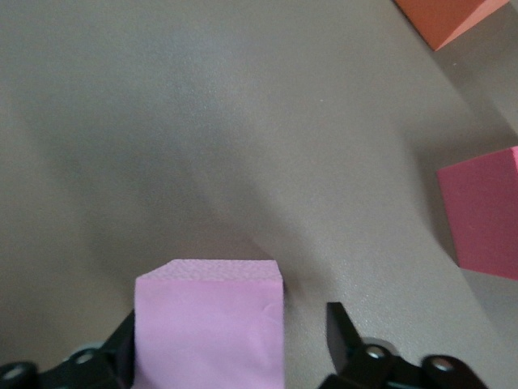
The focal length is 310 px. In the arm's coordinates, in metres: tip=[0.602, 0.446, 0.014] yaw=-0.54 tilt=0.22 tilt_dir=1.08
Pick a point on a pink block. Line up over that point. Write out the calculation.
Pink block: pixel (211, 328)
Where the gripper would land: (240, 309)
Offset right in the picture ~ -0.008 m
Offset up in the picture ~ 0.004 m
Picture right, in the arm's axes = (cos(yaw), sin(yaw)) = (cos(-0.54), sin(-0.54)) = (0.858, -0.514)
Picture up, in the arm's axes = (-sin(yaw), cos(yaw)) = (0.514, 0.858)
Move = offset right * picture right + offset up * picture up = -0.008 * (0.858, -0.514) + 0.004 * (0.514, 0.858) = (-0.005, 0.008) m
New position = tip + move = (0.602, 0.446) + (-0.005, 0.008) = (0.597, 0.454) m
Length of the move = sqrt((-0.005)**2 + 0.008**2) = 0.009 m
Lined up before moving (within 0.02 m)? 0.009 < 0.02, so yes
